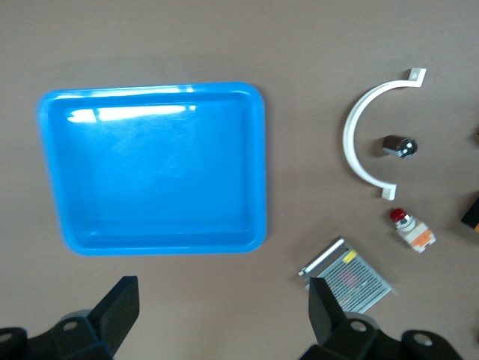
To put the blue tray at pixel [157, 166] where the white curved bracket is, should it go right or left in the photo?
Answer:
Right.
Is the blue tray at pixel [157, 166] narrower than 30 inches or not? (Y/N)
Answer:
Y.
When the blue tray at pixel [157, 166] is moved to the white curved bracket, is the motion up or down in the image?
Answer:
Up.
